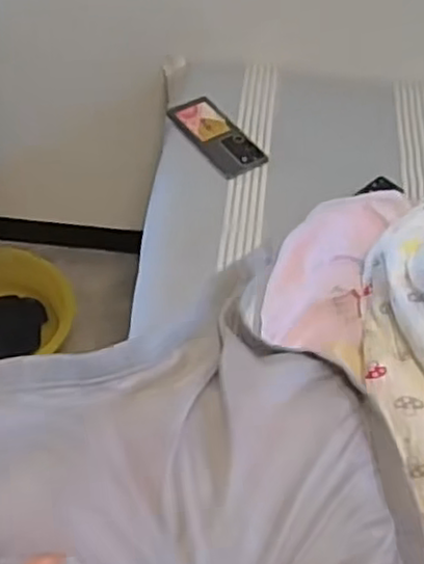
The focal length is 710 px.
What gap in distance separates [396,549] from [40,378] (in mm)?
331

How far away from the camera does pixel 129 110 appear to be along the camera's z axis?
1.424 metres

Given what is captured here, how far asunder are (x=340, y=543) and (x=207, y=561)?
0.105 metres

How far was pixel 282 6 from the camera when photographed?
4.272ft

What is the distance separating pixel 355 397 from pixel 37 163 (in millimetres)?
1008

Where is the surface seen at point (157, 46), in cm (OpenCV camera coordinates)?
(-10.7, -45.2, 137.6)

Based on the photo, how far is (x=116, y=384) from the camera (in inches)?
24.59

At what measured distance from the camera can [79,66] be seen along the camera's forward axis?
55.12 inches

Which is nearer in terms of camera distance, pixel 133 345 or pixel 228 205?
pixel 133 345

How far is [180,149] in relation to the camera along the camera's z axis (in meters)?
1.014

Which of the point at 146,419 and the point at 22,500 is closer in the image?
the point at 22,500

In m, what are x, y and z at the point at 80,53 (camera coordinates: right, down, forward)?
(-0.259, -0.447, 1.391)

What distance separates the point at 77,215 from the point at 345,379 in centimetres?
96.5

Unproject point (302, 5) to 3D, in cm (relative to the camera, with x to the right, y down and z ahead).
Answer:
(15.9, -48.9, 128.9)

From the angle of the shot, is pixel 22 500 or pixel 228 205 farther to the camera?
pixel 228 205

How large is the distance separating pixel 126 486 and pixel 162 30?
1053mm

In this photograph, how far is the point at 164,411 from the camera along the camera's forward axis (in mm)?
582

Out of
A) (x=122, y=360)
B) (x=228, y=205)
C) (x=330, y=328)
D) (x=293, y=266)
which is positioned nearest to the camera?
(x=122, y=360)

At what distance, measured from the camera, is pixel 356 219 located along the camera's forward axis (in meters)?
0.860

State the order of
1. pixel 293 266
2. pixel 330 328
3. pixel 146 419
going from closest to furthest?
pixel 146 419 → pixel 330 328 → pixel 293 266

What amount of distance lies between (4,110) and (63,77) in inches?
5.32

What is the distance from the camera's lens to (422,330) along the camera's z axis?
687 millimetres

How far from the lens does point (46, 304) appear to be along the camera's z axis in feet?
4.471
